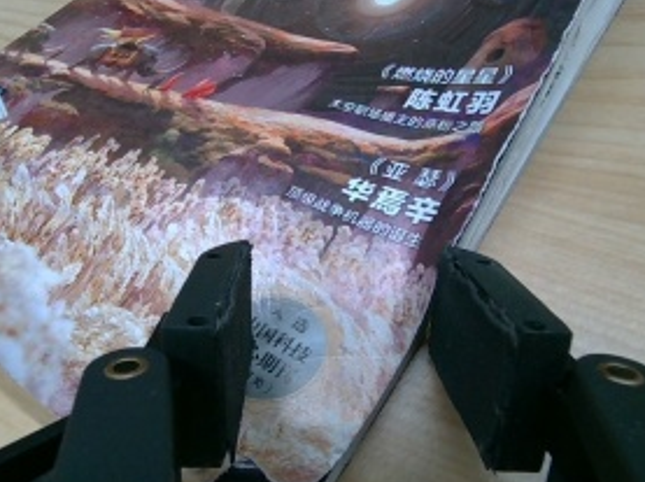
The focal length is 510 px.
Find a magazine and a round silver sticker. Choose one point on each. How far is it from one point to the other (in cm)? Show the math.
Magazine: at (315, 124), depth ≈ 13.3 cm
Round silver sticker: at (287, 327), depth ≈ 9.8 cm
Offset across the image ≈ 5.0 cm
Depth offset = 13.3 - 9.8 = 3.5 cm
Total distance = √(offset across the image² + depth offset²) = √(5.0² + 3.5²) = 6.1 cm
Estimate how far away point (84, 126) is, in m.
0.15
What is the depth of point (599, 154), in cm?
13.4
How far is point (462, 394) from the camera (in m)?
0.09
